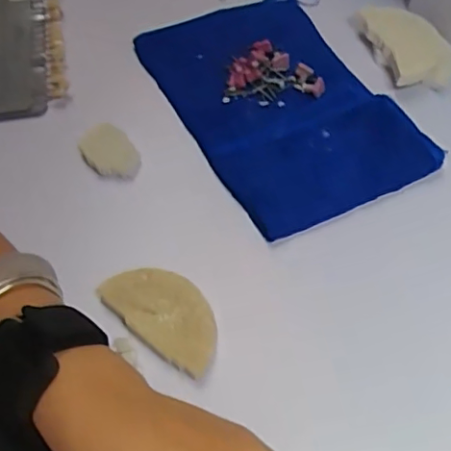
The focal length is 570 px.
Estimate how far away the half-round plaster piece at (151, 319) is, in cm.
33.1
